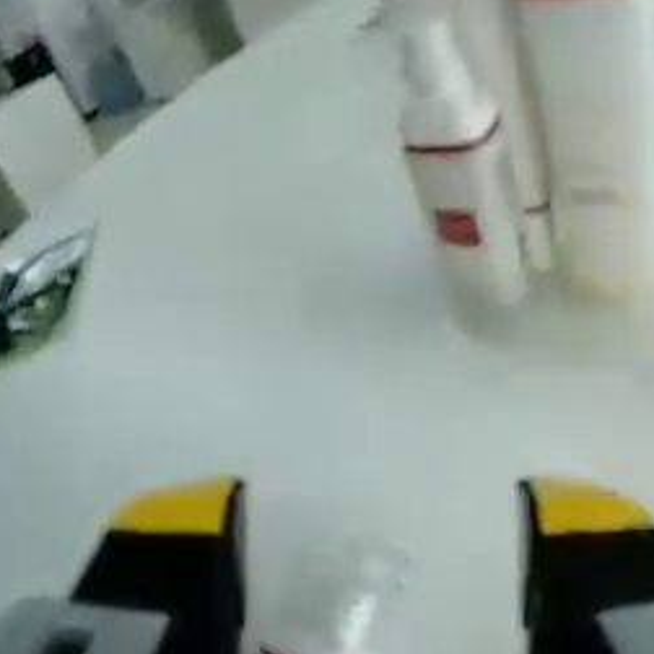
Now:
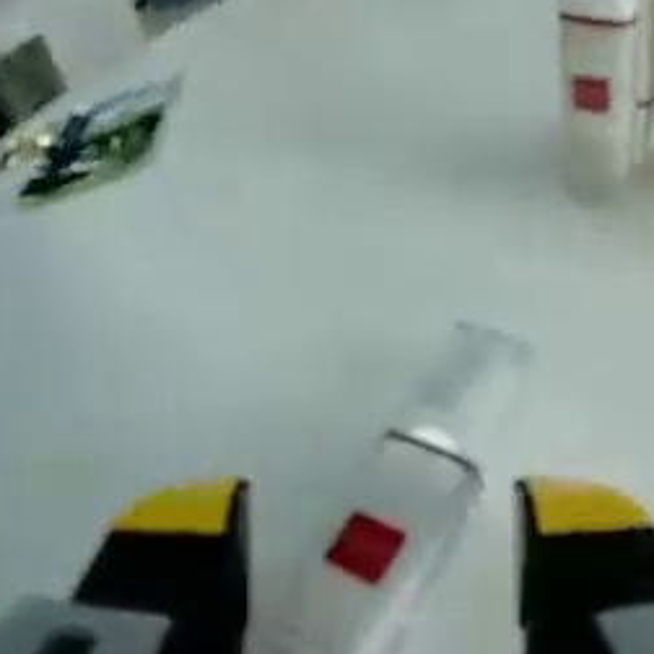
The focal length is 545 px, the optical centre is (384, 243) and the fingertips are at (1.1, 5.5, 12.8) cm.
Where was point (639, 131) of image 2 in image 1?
[537, 238]
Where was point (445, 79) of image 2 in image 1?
[340, 199]
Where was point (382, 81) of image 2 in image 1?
[276, 214]
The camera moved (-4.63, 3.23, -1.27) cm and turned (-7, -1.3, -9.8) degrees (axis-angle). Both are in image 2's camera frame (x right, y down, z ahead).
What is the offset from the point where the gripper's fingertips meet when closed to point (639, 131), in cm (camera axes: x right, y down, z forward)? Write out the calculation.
Same point in image 1: (537, 238)
Lens distortion: too large to triangulate
Depth by eye ≈ 21.4 cm
Right of the camera ≈ 11.1 cm
Down from the camera ≈ -4.9 cm
Offset = (right, down, depth) − fingertips = (11.1, -4.9, 21.4) − (1.1, 5.5, 12.8) = (10.0, -10.4, 8.6) cm
If I closed now, would that point be between the fingertips? no
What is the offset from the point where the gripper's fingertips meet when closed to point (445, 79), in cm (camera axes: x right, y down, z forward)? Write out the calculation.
Same point in image 1: (340, 199)
Lens distortion: small
Corrected for the turn = (340, 199) rotated by (7, 1.3, 9.8) degrees = (366, 125)
Shift in x = 366 − 445 = -79 px
Pixels from centre = 366 − 384 = -18 px
Depth = (focal length × move right − pixels from centre × move ahead) ÷ shift = (545 × (-4.63) − (-18) × (-1.27)) ÷ (-79) = (-2523.35 − 22.86) ÷ (-79) = -2546.21 ÷ (-79) = 32.2 cm
Right of the camera ≈ 3.7 cm
Down from the camera ≈ -10.1 cm
Offset = (right, down, depth) − fingertips = (3.7, -10.1, 32.2) − (1.1, 5.5, 12.8) = (2.6, -15.6, 19.4) cm
If I closed now, would that point be between the fingertips? no
